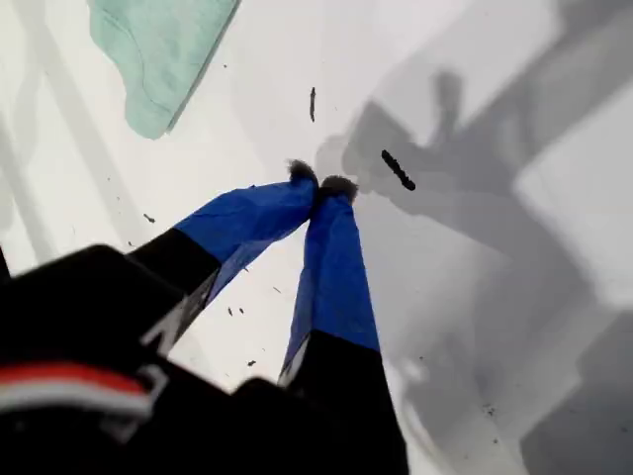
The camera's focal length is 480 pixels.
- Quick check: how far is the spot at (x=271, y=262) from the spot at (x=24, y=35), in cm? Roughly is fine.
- Around 28 centimeters
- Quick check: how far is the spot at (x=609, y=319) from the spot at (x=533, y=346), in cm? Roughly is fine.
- Around 2 centimeters
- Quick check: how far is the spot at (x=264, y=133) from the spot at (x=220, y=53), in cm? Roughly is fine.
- Around 4 centimeters
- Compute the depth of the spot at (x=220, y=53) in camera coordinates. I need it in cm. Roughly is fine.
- Around 21 centimeters
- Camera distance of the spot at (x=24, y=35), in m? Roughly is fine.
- Around 0.35 meters
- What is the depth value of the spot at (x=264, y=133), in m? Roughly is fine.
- Around 0.20 meters
